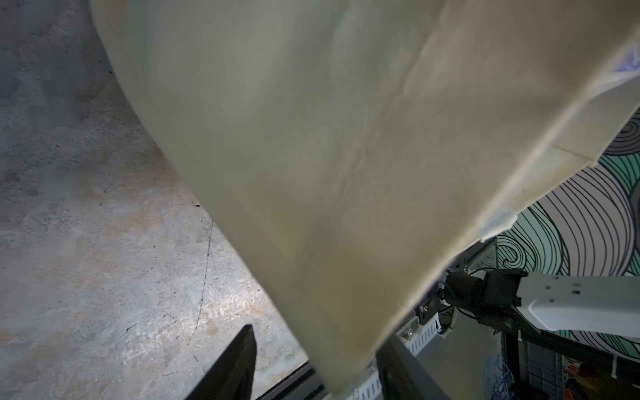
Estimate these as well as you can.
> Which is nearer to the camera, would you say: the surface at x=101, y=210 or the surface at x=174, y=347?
surface at x=101, y=210
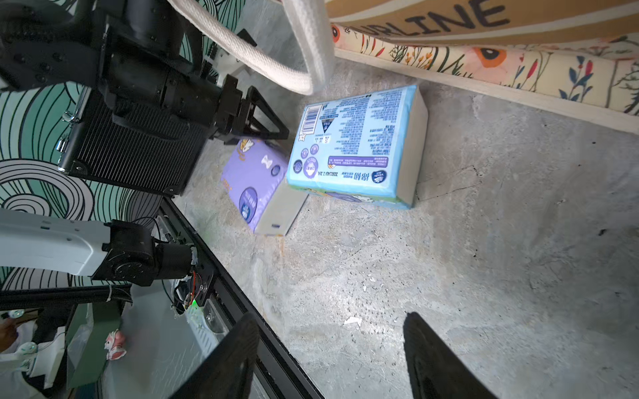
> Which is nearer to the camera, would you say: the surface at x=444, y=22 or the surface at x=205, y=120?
surface at x=444, y=22
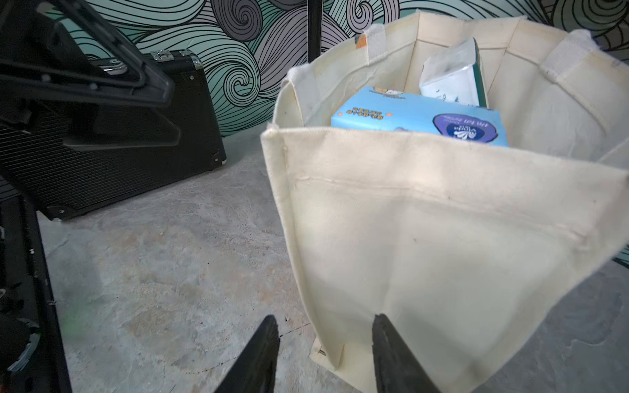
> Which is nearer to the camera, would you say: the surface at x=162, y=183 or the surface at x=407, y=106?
surface at x=407, y=106
